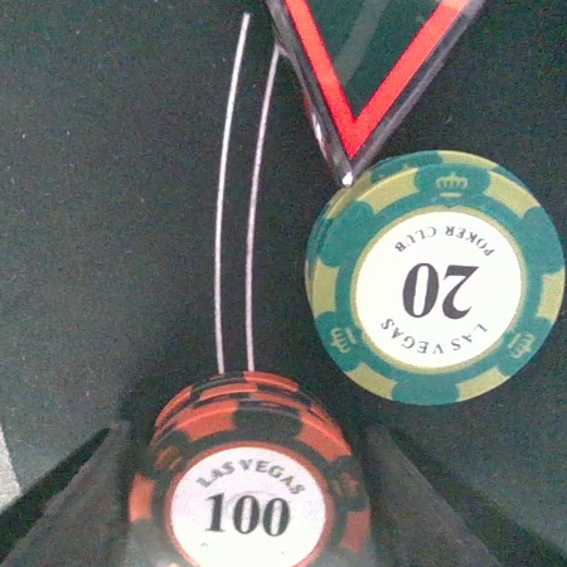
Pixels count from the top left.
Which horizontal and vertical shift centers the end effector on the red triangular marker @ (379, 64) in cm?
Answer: Right 1.8 cm, up 6.9 cm.
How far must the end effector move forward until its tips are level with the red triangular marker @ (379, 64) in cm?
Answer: Approximately 0.5 cm.
